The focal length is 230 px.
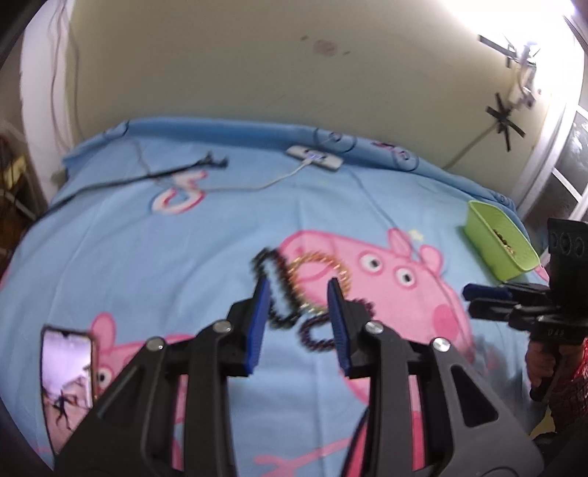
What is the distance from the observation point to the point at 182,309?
0.16 metres

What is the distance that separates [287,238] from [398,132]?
1.150 feet

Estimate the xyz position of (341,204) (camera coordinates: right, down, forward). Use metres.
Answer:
(0.062, -0.040, 0.310)

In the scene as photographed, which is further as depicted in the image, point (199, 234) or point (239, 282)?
point (199, 234)

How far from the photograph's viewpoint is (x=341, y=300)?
3.84 inches

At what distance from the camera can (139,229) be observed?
0.21m

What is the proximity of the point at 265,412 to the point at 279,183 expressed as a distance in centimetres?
27.5

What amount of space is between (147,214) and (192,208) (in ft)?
0.18

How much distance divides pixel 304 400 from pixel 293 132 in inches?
15.52

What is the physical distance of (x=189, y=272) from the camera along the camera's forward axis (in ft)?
0.61

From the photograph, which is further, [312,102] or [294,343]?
[312,102]

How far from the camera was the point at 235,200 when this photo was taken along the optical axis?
0.890ft

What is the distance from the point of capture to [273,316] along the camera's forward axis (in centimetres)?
17.7

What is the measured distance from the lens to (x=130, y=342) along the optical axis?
12.7cm

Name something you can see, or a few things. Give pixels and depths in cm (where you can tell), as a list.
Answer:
- white charger [314, 158]: 37.9 cm
- lit phone [68, 382]
- green tray [496, 239]

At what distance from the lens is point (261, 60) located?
299 millimetres

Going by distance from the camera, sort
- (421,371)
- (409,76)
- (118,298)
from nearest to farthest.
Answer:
(421,371) → (118,298) → (409,76)

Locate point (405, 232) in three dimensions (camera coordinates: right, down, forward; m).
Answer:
(0.152, -0.001, 0.295)
